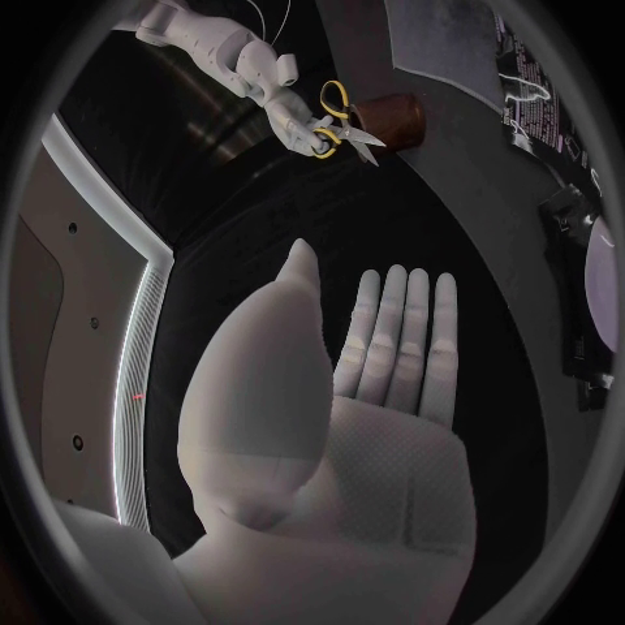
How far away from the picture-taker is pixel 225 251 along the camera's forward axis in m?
1.034

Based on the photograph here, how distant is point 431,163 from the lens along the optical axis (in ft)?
0.716

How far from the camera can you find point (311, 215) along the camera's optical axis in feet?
2.840

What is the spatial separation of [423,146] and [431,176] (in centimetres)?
4.5

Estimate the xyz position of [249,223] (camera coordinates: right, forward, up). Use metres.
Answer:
(-0.420, 1.042, 0.470)

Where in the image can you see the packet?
[527,80]

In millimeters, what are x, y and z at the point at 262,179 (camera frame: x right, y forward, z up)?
(-407, 1199, 848)

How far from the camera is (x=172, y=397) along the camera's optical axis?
78.8 centimetres

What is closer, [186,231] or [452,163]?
[452,163]

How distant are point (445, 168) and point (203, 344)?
1068mm

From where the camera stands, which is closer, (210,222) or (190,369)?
(190,369)

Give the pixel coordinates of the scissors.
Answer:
(354, 134)

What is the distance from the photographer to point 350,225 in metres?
0.757

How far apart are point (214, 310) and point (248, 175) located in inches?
37.68

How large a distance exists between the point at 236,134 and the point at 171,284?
1102mm

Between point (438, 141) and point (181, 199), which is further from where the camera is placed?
point (181, 199)

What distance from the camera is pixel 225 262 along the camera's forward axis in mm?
998

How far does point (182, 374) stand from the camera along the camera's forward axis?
0.817 m

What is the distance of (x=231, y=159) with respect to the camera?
3.532 ft
